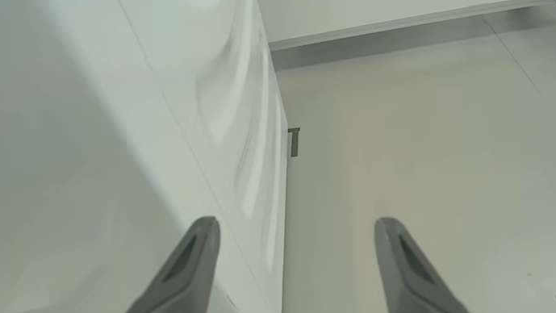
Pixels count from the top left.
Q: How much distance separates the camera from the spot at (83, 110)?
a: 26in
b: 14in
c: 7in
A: c
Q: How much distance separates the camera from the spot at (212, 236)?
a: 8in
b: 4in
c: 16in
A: b
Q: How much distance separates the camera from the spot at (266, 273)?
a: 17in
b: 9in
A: a
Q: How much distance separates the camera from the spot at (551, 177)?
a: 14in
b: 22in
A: b
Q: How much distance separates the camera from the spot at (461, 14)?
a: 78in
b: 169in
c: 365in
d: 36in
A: d
